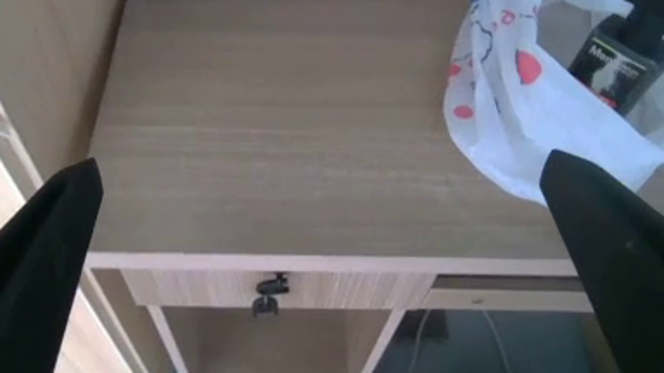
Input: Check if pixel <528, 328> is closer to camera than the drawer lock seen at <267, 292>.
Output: Nope.
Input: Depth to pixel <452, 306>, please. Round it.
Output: Approx. 59 cm.
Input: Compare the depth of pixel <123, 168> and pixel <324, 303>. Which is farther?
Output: Pixel <324, 303>.
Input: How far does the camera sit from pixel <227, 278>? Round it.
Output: Approx. 49 cm.
